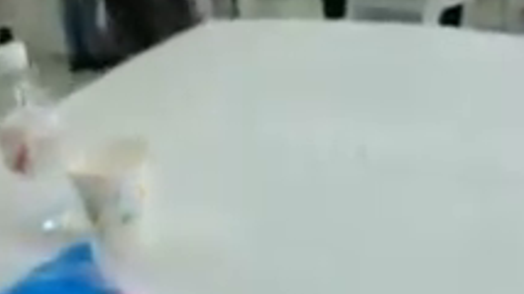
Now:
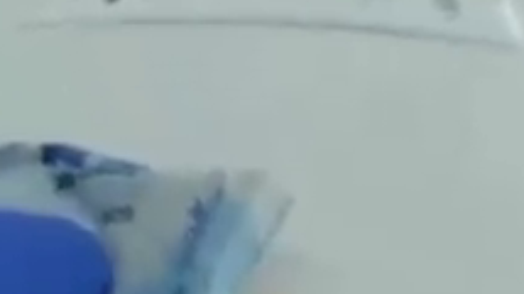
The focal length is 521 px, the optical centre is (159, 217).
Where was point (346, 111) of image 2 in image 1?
[486, 217]
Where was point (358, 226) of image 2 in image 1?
[491, 259]
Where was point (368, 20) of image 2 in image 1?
[496, 176]
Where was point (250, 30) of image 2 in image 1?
[438, 176]
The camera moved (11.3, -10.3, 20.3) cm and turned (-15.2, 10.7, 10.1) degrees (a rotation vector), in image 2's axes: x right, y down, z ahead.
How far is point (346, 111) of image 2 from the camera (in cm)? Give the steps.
Same point in image 1: (486, 217)
Lens distortion: too large to triangulate
Estimated depth: about 19.6 cm
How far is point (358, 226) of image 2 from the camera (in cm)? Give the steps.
Same point in image 1: (491, 259)
Lens distortion: too large to triangulate
Estimated depth: about 16.1 cm
